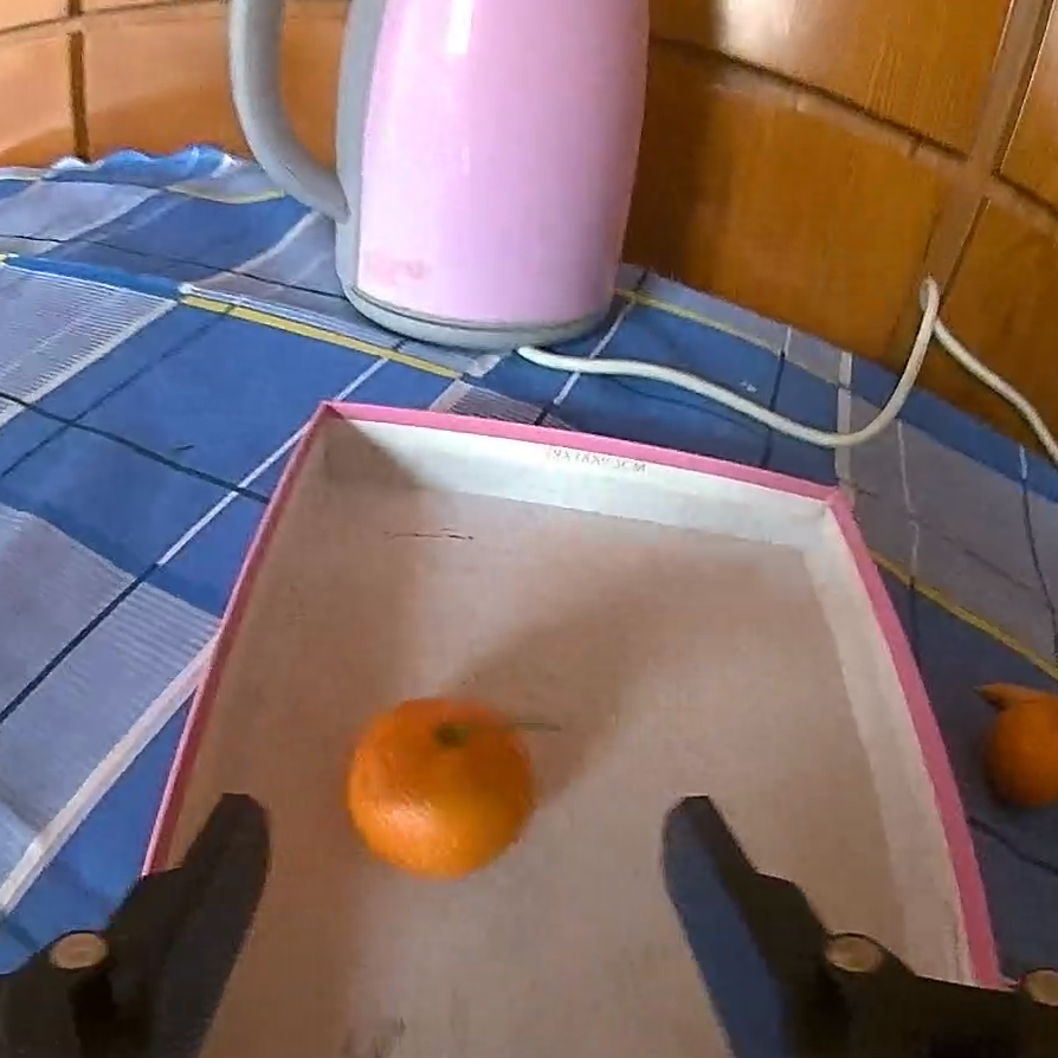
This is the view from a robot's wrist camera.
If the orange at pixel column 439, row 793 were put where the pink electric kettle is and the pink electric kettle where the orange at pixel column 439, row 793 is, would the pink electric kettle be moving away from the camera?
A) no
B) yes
A
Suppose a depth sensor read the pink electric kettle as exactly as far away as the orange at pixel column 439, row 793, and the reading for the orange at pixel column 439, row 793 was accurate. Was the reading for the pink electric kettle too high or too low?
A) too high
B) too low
B
